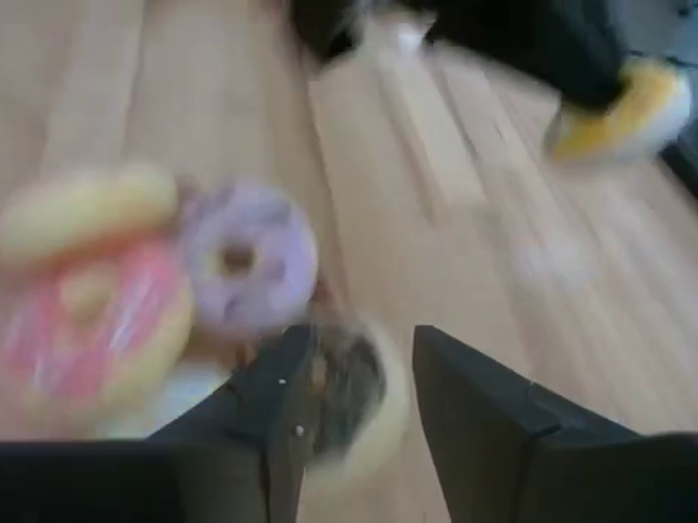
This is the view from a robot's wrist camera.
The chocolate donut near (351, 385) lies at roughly 18 cm from the camera.
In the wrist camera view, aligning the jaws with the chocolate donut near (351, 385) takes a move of 0 cm to the left and 5 cm down.
